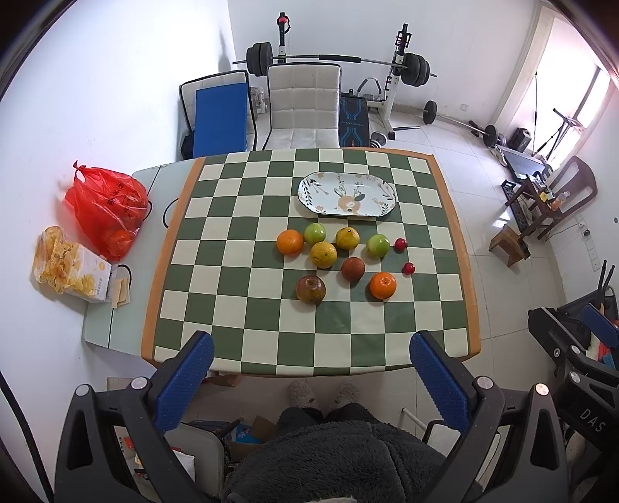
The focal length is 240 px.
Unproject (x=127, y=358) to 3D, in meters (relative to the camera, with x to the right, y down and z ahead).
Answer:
(-0.609, 0.315, 0.564)

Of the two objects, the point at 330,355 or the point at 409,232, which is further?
the point at 409,232

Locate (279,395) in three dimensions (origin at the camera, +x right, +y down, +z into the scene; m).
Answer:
(-0.165, 0.682, 1.087)

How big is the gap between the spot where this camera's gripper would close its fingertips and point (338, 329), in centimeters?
39.5

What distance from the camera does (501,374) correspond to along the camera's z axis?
1056 millimetres

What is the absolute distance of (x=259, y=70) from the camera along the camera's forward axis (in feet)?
4.45

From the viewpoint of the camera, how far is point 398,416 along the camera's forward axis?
3.421 feet

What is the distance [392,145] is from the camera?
184.5cm

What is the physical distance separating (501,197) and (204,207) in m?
2.41

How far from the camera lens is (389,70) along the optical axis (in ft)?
5.32

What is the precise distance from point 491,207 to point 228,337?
2194 mm

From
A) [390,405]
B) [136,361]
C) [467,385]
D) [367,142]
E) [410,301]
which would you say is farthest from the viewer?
[367,142]

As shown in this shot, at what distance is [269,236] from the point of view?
59.8 cm

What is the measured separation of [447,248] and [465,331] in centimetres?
23.7

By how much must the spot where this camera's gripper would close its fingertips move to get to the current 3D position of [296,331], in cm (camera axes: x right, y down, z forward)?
(-3.3, 11.4, 37.2)

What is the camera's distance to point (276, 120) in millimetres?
1199

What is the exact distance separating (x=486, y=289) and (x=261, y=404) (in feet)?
5.18

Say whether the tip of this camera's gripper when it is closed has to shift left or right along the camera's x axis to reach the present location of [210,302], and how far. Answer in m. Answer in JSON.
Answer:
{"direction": "left", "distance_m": 0.239}

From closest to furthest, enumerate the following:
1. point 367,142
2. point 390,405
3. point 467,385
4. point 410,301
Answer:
point 467,385
point 410,301
point 390,405
point 367,142

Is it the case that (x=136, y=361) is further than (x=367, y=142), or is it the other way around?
(x=367, y=142)

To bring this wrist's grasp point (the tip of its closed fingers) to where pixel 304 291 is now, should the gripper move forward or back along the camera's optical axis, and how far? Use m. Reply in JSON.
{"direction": "forward", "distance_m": 0.368}

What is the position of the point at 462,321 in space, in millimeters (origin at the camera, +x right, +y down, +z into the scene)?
(386, 150, 508)

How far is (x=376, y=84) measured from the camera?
5.769 ft

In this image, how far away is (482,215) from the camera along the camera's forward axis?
1561 mm

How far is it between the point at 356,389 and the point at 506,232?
146.7 cm

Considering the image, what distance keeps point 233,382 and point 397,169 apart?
1.23 meters
